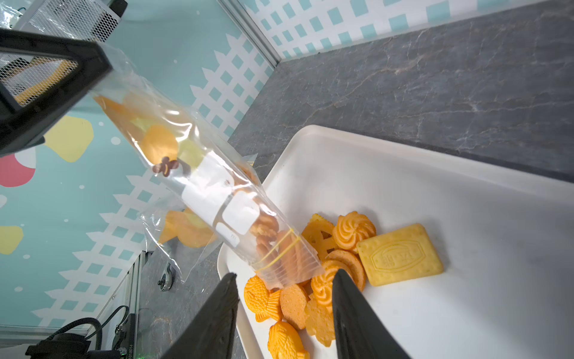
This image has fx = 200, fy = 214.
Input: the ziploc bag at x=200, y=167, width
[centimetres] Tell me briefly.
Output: The ziploc bag at x=200, y=167 measures 5.0 cm across.
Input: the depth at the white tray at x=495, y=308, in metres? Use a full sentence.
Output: From the viewpoint of this photo, the white tray at x=495, y=308 is 0.131 m away.
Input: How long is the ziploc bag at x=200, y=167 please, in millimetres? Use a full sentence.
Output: Based on the photo, the length of the ziploc bag at x=200, y=167 is estimated at 202 mm.
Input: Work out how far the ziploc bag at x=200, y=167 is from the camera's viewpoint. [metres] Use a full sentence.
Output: The ziploc bag at x=200, y=167 appears at a camera distance of 0.141 m.
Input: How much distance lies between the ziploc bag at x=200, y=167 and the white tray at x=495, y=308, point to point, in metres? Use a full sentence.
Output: In the real scene, the ziploc bag at x=200, y=167 and the white tray at x=495, y=308 are separated by 0.215 m, point to point.
